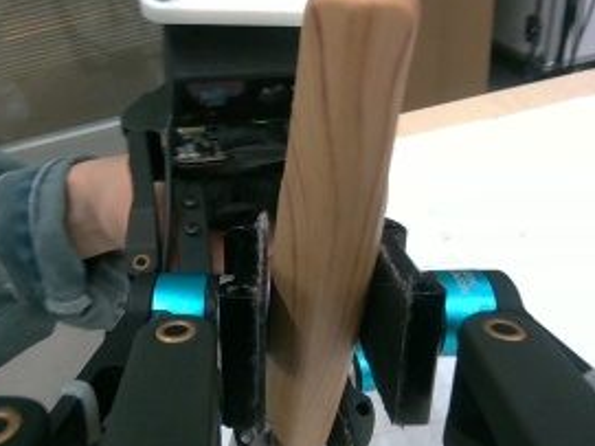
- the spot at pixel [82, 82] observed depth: 2427 mm
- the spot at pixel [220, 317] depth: 75 mm
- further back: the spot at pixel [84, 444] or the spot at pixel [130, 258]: the spot at pixel [130, 258]
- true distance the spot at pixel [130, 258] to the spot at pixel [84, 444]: 82 mm
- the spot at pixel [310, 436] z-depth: 112 mm
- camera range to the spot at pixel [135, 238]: 142 mm
